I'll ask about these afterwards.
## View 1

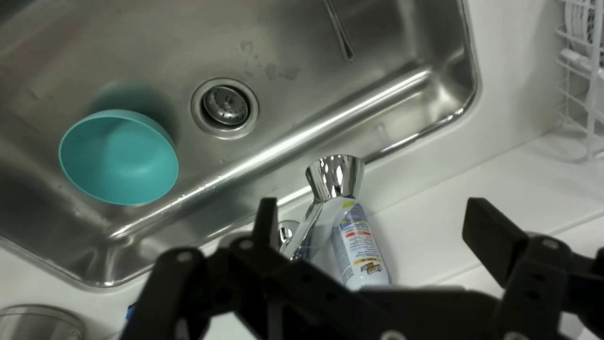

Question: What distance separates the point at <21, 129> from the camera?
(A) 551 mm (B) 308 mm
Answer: (A)

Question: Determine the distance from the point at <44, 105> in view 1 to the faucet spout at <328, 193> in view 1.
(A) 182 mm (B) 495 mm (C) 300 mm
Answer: (B)

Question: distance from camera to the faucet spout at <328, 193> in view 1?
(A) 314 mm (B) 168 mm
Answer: (A)

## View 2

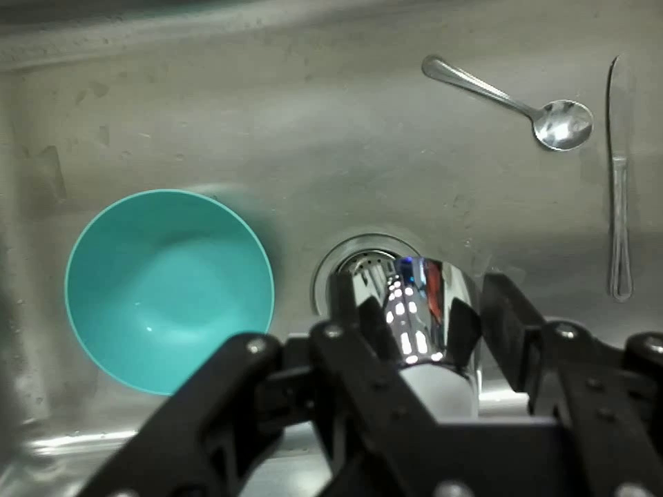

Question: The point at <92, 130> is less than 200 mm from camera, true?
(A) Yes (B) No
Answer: (B)

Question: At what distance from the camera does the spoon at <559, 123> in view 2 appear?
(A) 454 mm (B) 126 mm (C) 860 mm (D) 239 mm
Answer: (A)

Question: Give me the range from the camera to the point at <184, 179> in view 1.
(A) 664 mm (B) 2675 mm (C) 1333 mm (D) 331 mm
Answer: (A)

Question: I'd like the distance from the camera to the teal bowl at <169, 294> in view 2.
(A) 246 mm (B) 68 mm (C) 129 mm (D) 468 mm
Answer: (D)

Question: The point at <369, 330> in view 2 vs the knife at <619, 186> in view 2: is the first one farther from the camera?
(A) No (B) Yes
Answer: (A)

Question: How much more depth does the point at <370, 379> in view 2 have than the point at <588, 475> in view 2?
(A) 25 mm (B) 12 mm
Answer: (A)

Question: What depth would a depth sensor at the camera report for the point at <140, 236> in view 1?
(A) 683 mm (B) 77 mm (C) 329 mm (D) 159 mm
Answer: (A)

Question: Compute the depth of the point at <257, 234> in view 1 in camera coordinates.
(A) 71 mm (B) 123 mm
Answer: (B)

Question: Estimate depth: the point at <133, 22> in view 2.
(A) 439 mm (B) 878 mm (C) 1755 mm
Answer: (A)

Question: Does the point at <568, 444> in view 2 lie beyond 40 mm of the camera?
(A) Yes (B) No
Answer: (A)

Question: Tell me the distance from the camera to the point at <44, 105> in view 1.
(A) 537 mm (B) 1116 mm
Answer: (A)

